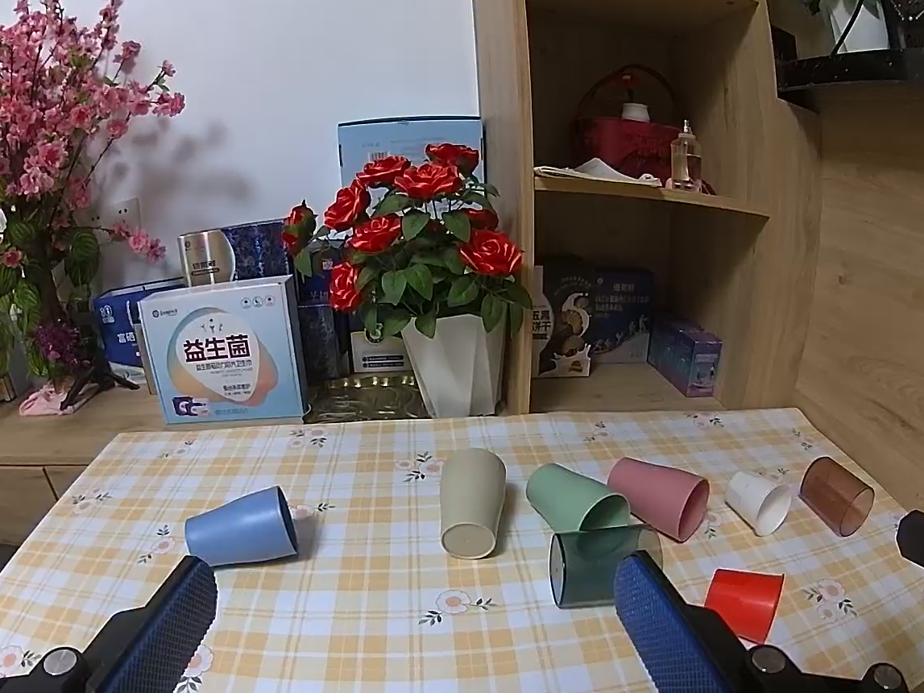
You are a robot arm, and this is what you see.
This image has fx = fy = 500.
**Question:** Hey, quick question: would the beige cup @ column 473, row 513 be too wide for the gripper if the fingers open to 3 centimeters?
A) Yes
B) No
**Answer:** A

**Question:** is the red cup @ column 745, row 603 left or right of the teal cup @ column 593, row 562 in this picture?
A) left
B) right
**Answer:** B

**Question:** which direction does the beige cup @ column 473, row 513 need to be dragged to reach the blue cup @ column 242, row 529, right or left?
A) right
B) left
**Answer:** B

